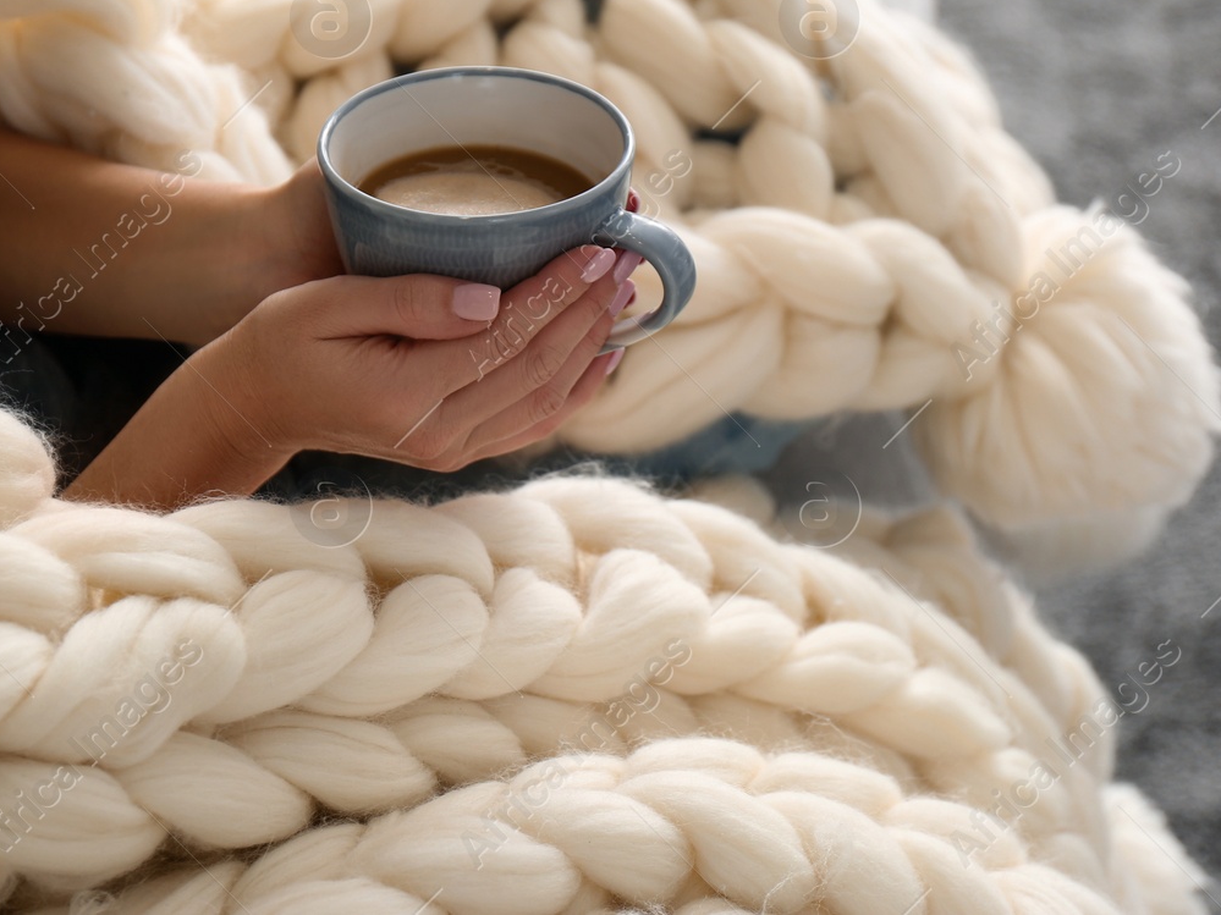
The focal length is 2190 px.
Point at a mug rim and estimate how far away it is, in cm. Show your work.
Position in the image: (471, 70)
Opposite edges: (318, 148), (634, 136)
Apparent size = √((634 - 318)² + (148 - 136)²) = 316 px
Physical size ≈ 9.1 cm
Depth = focal length · physical size / apparent size = 2190 · 9.1 / 316 = 63.1 cm
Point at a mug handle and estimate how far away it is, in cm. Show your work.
Position in the image: (659, 259)
Opposite edges: (641, 214), (654, 334)
Apparent size = √((654 - 641)² + (334 - 214)²) = 121 px
Physical size ≈ 3.5 cm
Depth = focal length · physical size / apparent size = 2190 · 3.5 / 121 = 63.3 cm
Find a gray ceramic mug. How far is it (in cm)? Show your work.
Position in the image: (494, 233)
Opposite edges: (318, 136), (689, 253)
Apparent size = √((689 - 318)² + (253 - 136)²) = 389 px
Physical size ≈ 11.6 cm
Depth = focal length · physical size / apparent size = 2190 · 11.6 / 389 = 65.3 cm
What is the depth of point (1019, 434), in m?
0.781
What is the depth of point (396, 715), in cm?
63.4
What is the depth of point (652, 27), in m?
0.811
